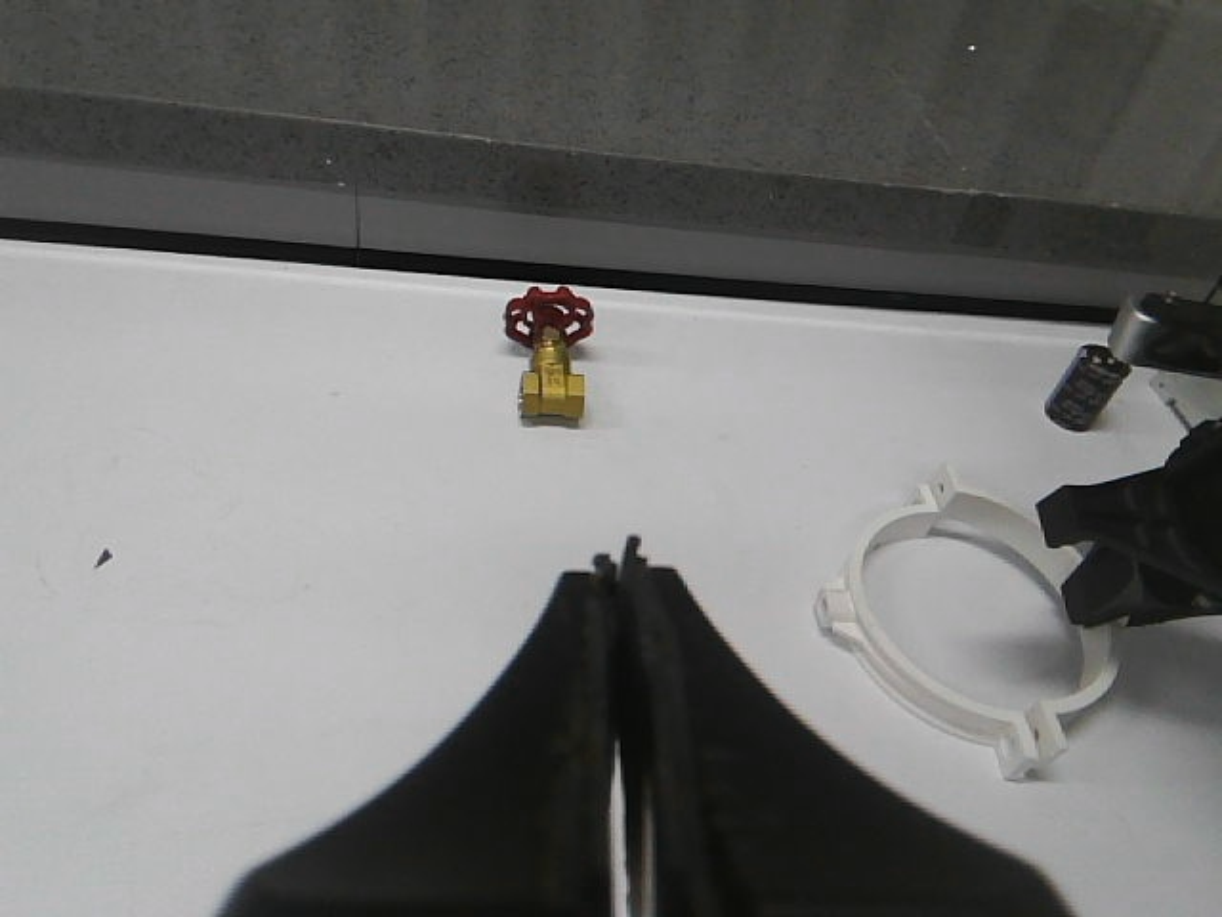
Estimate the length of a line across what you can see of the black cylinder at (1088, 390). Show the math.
Real span ≈ 2.9 cm
Endpoints: (1064, 374), (1106, 403)
Apparent span = √((1106 - 1064)² + (403 - 374)²) = 51 px
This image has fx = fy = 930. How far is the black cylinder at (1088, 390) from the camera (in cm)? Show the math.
Depth = focal length · real span / apparent span = 930 · 2.9 / 51 = 52.9 cm
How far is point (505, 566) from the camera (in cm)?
43.5
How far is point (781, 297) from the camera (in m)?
0.64
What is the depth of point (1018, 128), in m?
0.62
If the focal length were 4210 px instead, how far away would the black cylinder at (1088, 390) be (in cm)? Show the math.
Depth = focal length · real span / apparent span = 4210 · 2.9 / 51 = 239.4 cm
